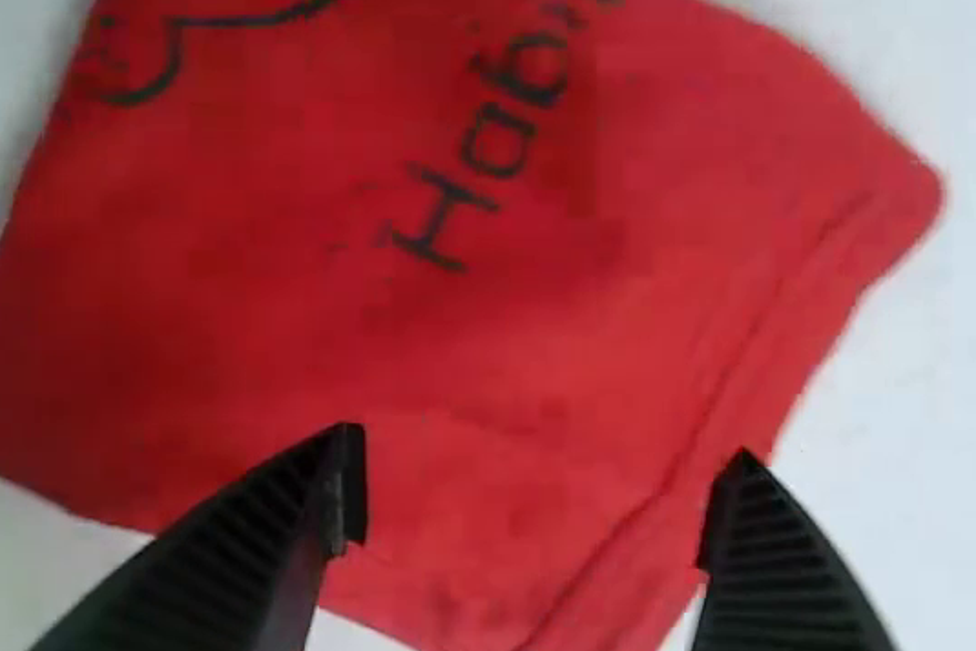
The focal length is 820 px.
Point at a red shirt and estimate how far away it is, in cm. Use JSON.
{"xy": [429, 281], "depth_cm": 16.2}
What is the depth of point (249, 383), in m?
0.169
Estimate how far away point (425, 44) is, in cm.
15.1
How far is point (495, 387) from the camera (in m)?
0.168
